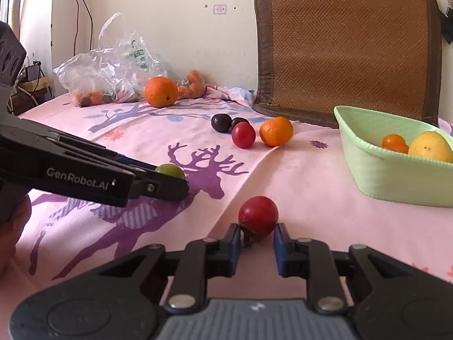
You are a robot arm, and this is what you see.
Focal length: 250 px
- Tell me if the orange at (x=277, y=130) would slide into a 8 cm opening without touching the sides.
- Yes
